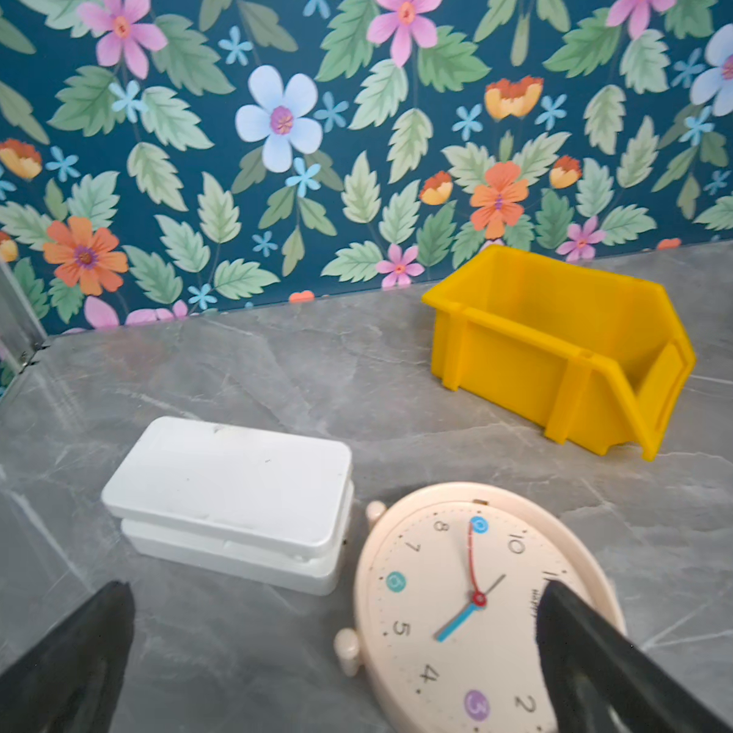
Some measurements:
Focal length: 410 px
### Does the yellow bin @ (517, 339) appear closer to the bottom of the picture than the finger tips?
no

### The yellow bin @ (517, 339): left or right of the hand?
right

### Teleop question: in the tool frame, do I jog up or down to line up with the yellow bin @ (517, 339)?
down

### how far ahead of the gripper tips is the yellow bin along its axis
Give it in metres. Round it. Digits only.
0.21

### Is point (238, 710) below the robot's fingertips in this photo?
yes

